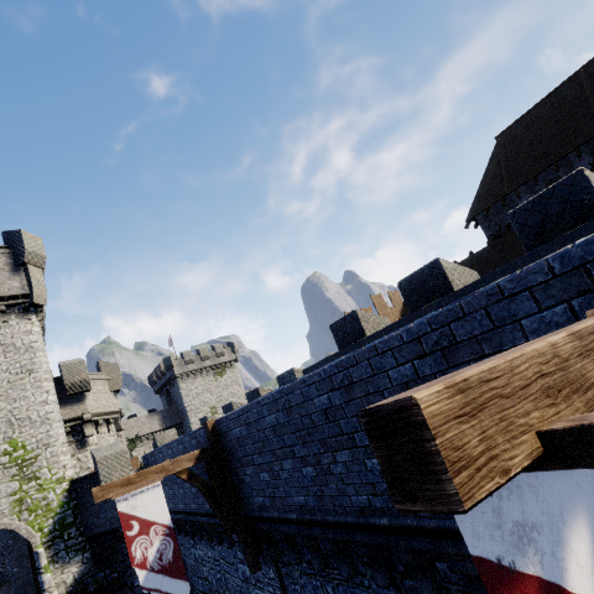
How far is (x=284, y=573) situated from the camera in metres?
9.68

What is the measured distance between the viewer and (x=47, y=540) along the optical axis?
15.1 m

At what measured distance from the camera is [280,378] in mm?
15384

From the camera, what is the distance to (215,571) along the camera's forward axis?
1358 centimetres

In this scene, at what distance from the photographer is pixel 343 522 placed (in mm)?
6697

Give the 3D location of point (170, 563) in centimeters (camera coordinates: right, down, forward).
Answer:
(-295, 622, 841)

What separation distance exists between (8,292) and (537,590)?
885 inches

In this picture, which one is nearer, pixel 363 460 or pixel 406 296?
pixel 363 460

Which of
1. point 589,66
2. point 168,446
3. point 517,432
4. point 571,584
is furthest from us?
point 589,66

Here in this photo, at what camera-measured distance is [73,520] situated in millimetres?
15867

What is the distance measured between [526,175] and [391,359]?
30491 millimetres

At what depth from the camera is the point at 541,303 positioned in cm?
408

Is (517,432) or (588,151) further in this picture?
(588,151)

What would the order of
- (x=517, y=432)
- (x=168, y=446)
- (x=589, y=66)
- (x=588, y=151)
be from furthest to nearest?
1. (x=589, y=66)
2. (x=588, y=151)
3. (x=168, y=446)
4. (x=517, y=432)

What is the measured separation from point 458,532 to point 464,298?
298 centimetres

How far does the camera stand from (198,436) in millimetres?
11625

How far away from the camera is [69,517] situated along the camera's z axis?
15.8 m

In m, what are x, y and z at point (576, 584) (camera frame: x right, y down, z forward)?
(1.19, 1.25, 1.73)

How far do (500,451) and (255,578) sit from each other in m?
12.7

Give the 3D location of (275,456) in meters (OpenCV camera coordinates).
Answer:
(-0.50, 3.49, 8.30)

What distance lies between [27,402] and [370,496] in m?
17.5

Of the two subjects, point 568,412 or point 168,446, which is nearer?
point 568,412

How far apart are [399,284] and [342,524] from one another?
602cm
